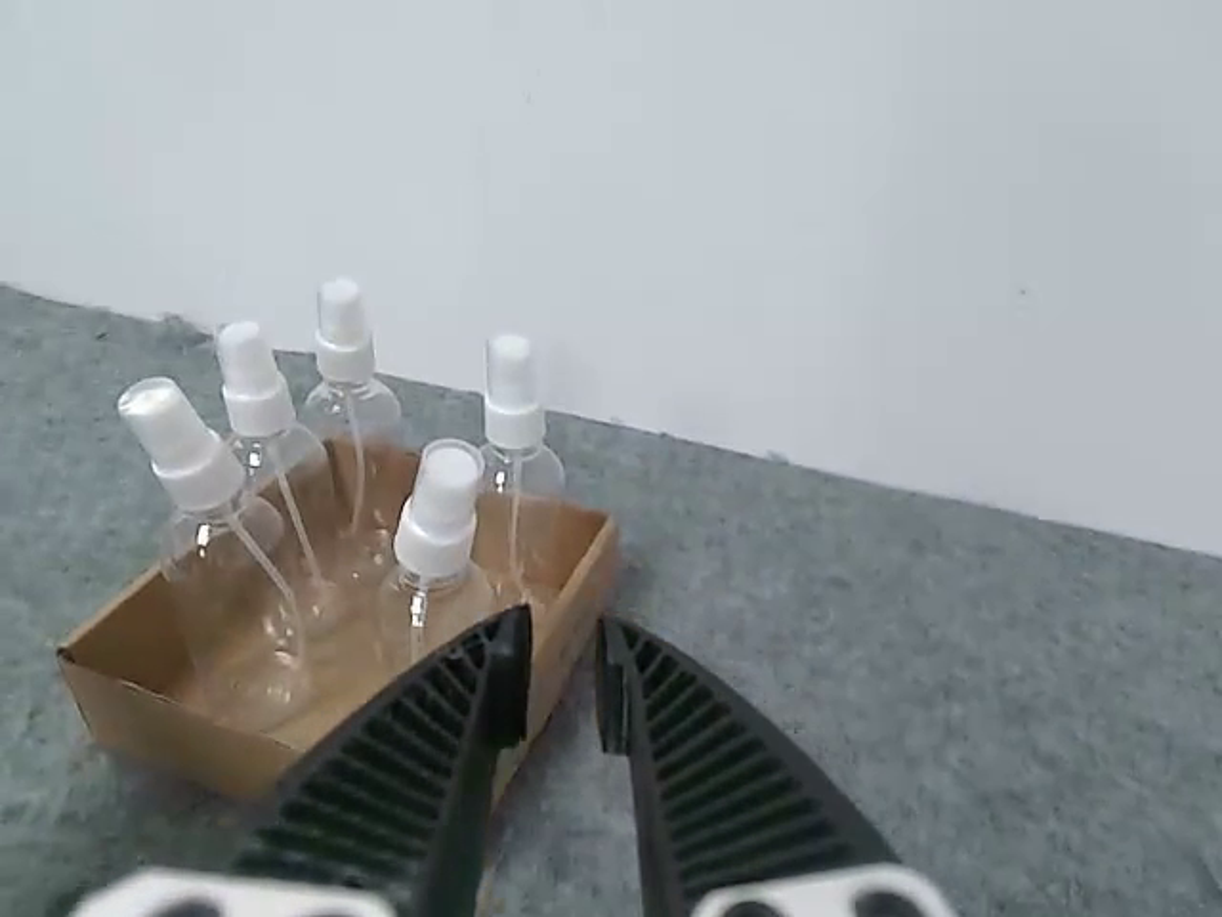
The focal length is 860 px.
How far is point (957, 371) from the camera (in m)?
0.459
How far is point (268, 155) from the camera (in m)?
0.503
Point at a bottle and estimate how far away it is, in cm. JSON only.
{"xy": [214, 602], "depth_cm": 32.6}
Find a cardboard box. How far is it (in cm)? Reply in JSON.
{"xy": [125, 644], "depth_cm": 32.8}
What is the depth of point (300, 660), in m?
0.369
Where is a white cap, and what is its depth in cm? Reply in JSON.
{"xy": [201, 476], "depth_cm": 27.1}
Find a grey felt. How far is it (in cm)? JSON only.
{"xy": [999, 677], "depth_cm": 39.3}
